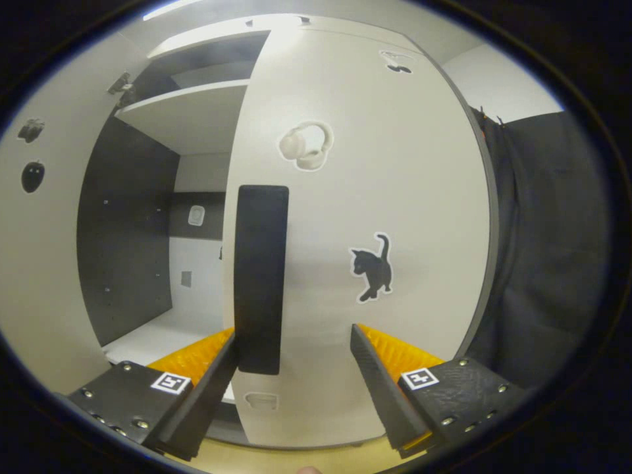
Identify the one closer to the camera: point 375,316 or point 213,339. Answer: Point 213,339.
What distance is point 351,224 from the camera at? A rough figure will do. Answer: 150 mm.
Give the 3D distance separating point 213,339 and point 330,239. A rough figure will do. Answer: 112 mm.
